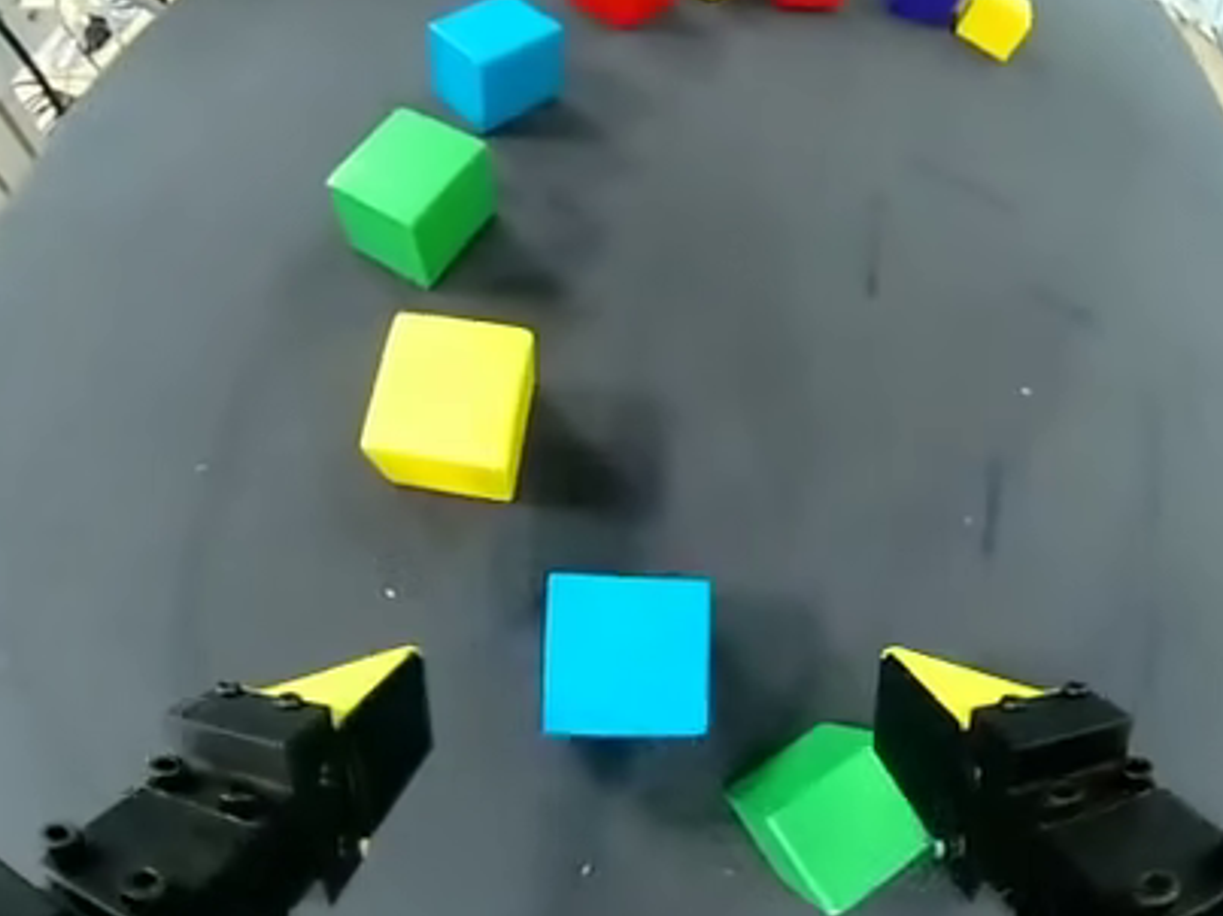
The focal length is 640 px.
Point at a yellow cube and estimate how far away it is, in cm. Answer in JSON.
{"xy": [456, 377], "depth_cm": 12.1}
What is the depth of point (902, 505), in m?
0.16
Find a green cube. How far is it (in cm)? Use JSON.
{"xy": [417, 183], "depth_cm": 13.4}
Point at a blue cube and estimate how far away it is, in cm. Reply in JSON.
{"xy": [626, 653], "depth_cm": 11.1}
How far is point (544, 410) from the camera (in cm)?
15.4
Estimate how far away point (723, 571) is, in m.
0.15
